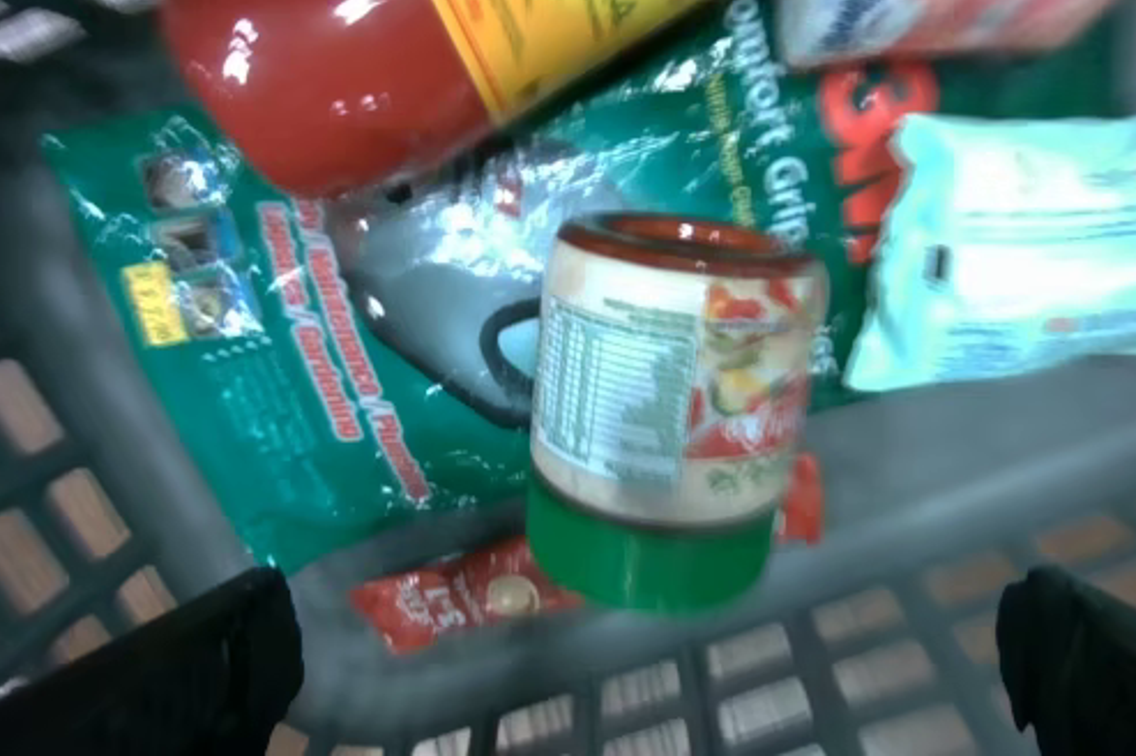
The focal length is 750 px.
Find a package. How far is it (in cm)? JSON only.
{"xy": [1091, 238], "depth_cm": 18.7}
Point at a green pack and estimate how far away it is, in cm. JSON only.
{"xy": [328, 321], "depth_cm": 20.2}
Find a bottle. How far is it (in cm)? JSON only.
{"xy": [374, 40], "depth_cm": 14.7}
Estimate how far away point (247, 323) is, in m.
0.201
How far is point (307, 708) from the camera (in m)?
0.250
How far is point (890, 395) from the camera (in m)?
0.234
